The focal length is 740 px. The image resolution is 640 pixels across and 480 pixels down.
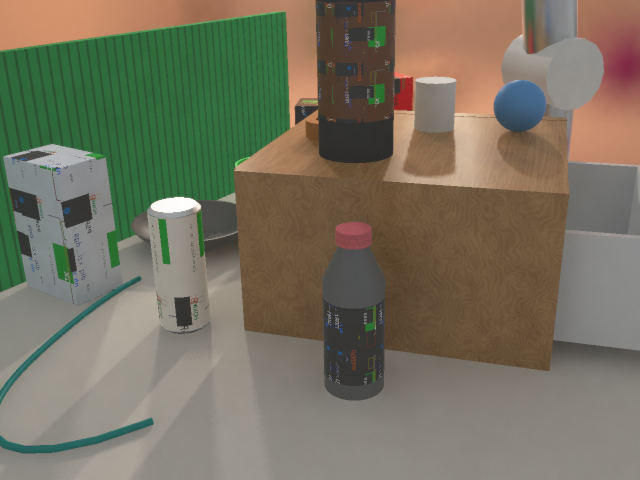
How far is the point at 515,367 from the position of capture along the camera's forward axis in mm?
691

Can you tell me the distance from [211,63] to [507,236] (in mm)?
888

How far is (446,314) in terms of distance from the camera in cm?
69.3

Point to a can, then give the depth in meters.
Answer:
(179,264), 0.731 meters

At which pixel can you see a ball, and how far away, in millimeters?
[519,105], 789 millimeters

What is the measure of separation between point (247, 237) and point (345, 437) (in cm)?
22.7

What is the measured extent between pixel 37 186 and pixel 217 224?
29.3 cm

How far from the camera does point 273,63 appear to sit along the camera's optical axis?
1.54m

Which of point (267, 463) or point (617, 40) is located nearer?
point (267, 463)

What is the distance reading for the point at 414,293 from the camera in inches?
27.37

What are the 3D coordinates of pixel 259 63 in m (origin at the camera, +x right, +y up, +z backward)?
(-0.124, 0.361, -1.504)

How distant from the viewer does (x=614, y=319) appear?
26.65 inches

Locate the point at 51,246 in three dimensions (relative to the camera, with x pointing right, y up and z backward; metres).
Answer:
(-0.300, -0.007, -0.821)

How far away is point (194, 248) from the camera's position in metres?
0.73

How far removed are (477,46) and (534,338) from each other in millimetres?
3382

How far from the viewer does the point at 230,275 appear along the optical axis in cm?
89.7

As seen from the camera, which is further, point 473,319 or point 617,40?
point 617,40

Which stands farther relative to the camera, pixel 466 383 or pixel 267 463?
pixel 466 383

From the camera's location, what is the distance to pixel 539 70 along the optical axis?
100.6cm
